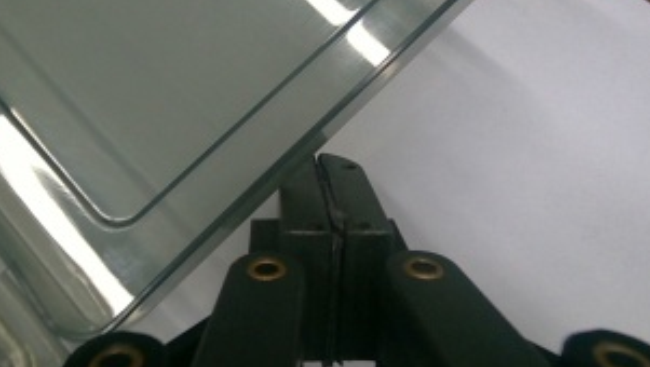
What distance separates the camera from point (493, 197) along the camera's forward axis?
0.122 metres

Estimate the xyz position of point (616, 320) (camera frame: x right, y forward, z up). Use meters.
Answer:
(0.067, 0.117, -0.032)

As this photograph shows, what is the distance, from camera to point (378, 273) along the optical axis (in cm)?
7.9

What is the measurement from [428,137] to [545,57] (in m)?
0.046

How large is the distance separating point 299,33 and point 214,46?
0.072ft

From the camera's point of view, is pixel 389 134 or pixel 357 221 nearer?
pixel 357 221

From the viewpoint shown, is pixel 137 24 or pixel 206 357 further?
pixel 137 24

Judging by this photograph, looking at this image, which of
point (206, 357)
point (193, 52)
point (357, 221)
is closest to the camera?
point (206, 357)

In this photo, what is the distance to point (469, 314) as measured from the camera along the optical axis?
6.4 cm

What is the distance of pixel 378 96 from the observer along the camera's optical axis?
127mm

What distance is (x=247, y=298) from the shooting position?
66mm

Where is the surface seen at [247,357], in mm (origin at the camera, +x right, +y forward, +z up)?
(-9, 55, -20)

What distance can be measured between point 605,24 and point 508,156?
2.29 inches

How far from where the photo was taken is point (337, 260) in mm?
82

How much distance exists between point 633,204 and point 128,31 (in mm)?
136

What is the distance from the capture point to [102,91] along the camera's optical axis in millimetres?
102

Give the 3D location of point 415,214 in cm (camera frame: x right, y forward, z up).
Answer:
(2.2, 11.7, -0.7)

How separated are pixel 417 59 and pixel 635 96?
6.3 centimetres

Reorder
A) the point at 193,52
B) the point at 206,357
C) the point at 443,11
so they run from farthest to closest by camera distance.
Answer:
1. the point at 443,11
2. the point at 193,52
3. the point at 206,357

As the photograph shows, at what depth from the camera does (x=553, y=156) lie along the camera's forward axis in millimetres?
129

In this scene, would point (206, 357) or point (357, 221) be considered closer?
point (206, 357)

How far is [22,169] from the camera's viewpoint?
0.091 m

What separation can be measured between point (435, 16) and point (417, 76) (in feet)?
0.066
